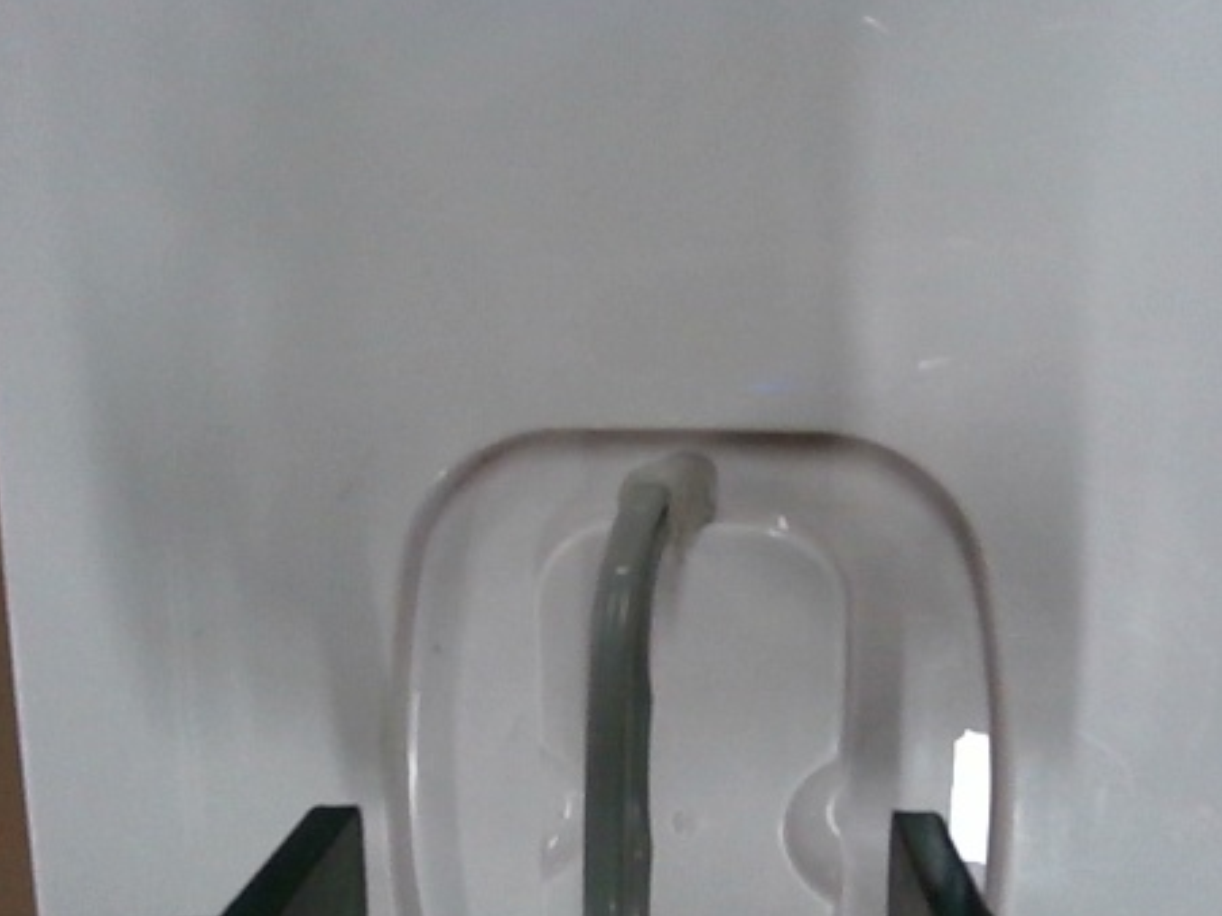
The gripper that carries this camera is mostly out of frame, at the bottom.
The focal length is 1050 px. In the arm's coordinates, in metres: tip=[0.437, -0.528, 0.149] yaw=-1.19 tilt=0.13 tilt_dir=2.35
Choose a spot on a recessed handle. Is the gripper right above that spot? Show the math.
Recessed handle: pixel (621, 716)
Spot straight below the gripper: (625, 880)
Error right in the picture ≈ 0.001 m
Error up in the picture ≈ 0.027 m
Picture right, in the arm's axes = (cos(yaw), sin(yaw)) = (cos(-1.19), sin(-1.19)) = (0.372, -0.928)
Picture up, in the arm's axes = (-sin(yaw), cos(yaw)) = (0.928, 0.372)
Move = error right * picture right + error up * picture up = 0.001 * (0.372, -0.928) + 0.027 * (0.928, 0.372) = (0.025, 0.009) m
New position = tip + move = (0.437, -0.528) + (0.025, 0.009) = (0.462, -0.519) m
Length of the move = sqrt(0.025^2 + 0.009^2) = 0.027 m
Lined up (within 0.02 m)? 0.027 >= 0.02, so no
